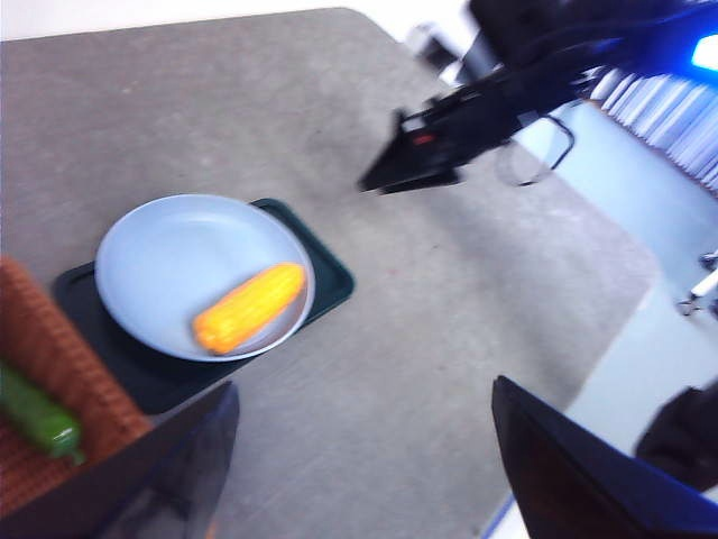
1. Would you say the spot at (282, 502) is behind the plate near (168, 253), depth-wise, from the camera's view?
no
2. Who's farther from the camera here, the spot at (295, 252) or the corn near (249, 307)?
The spot at (295, 252) is deeper.
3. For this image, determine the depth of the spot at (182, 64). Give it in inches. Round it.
The depth is 30 in.
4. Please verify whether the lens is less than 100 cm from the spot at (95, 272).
yes
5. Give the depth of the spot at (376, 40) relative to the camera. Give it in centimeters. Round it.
It's roughly 105 cm from the lens.
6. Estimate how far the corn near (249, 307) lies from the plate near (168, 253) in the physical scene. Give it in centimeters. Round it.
That's roughly 12 cm.
